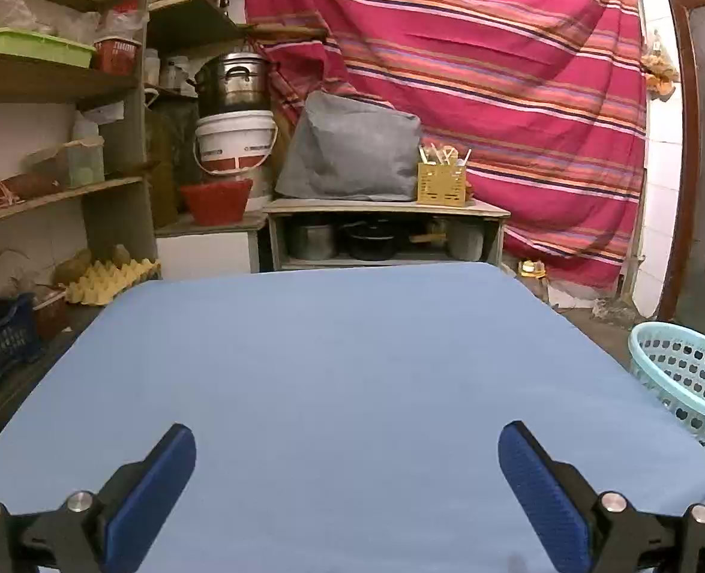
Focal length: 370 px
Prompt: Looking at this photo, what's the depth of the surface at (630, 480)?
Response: 205 millimetres

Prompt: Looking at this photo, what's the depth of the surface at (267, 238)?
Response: 1158 millimetres

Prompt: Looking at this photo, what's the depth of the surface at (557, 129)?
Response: 1339 millimetres

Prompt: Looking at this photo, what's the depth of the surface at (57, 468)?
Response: 216 millimetres

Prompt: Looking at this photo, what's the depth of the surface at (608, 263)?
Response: 1564 millimetres

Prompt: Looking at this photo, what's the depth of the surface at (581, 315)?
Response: 1640 millimetres

